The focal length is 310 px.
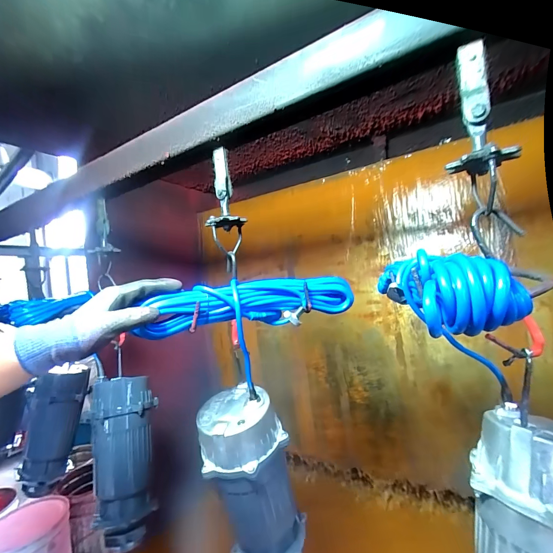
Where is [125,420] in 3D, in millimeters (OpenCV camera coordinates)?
(-363, 348, 748)

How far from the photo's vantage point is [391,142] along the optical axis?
1.272 m

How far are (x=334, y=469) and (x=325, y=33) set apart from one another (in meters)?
1.630

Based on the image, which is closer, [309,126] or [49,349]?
[49,349]

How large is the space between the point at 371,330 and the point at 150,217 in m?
1.209

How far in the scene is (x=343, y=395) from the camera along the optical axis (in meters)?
1.290

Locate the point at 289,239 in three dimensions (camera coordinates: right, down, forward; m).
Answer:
(0.059, -0.164, 1.361)

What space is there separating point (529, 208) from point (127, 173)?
1115 mm

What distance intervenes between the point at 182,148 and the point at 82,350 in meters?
0.400

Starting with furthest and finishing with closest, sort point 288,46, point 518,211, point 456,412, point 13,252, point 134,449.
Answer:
point 13,252
point 456,412
point 518,211
point 134,449
point 288,46

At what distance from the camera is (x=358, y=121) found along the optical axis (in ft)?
3.659

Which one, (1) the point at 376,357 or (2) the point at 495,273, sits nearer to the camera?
(2) the point at 495,273

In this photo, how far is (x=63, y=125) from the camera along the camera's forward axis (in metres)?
0.870

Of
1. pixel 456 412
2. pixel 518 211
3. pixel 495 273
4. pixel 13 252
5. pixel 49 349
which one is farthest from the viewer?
pixel 13 252

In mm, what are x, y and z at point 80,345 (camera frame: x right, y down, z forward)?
(-242, 85, 384)

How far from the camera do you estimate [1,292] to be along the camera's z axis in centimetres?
189.1

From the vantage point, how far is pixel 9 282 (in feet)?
6.281

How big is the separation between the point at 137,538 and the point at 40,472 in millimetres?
430

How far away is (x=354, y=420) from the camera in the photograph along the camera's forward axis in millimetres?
1279

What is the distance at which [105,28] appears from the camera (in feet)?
2.136

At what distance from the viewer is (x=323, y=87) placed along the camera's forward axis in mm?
442

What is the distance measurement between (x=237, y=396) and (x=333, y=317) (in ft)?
2.558
